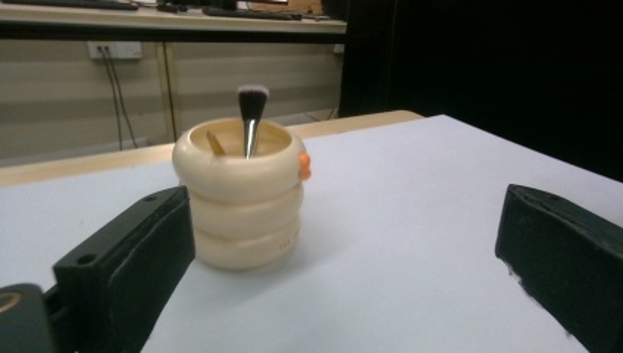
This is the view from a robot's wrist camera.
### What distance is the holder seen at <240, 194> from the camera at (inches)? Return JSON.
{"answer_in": 8.6}

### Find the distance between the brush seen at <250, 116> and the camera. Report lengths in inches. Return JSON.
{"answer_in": 10.5}

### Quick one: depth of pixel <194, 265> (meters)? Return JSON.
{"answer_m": 0.258}

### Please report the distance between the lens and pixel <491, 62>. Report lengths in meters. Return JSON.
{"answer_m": 1.111}

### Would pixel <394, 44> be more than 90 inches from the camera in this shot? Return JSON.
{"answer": false}

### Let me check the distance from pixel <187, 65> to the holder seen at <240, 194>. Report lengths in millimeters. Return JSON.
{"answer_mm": 1388}

